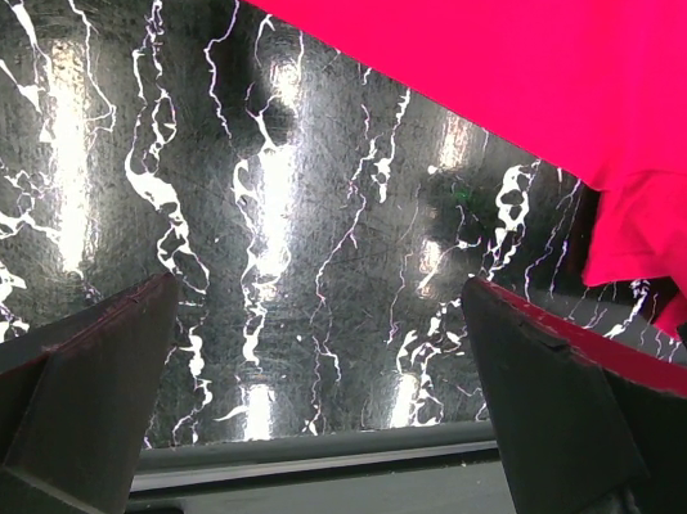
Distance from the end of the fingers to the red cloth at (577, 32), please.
23.5 cm.
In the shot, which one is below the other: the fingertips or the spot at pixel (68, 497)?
The spot at pixel (68, 497).
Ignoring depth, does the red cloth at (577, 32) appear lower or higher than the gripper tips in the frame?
Higher.
